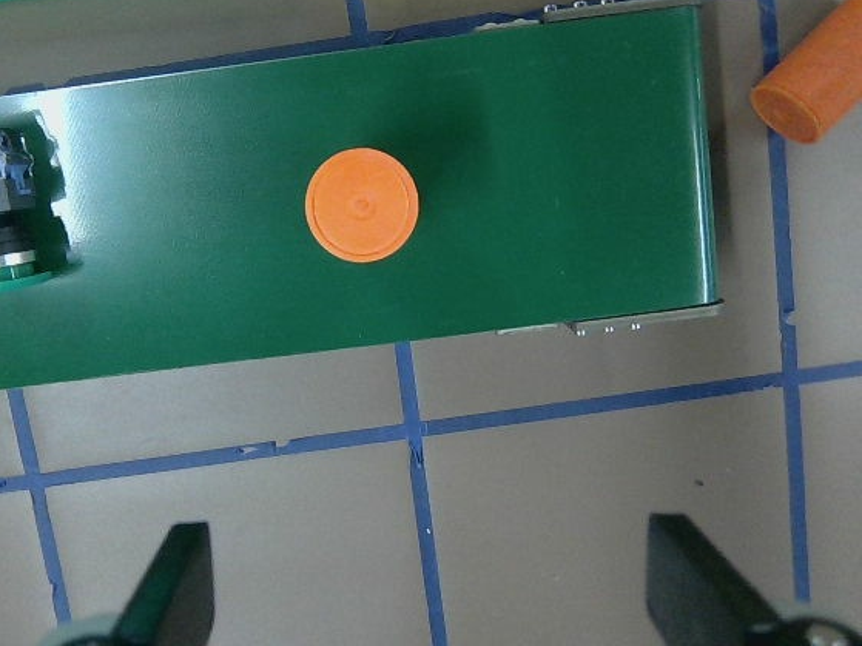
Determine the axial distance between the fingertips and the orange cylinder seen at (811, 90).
9.4 inches
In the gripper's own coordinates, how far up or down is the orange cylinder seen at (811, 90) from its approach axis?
up 5.2 inches
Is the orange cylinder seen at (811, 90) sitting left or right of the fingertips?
right
